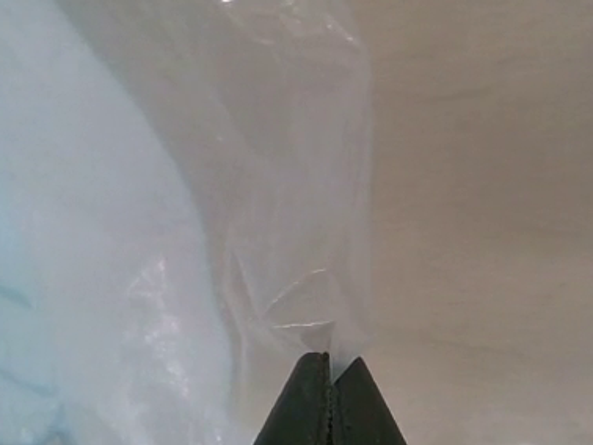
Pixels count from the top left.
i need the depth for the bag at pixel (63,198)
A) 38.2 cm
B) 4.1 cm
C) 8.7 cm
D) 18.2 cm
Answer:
D
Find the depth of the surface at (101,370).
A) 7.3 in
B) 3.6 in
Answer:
A
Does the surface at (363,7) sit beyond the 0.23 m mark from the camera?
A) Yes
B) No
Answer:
B
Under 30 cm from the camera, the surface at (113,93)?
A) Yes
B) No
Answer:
A
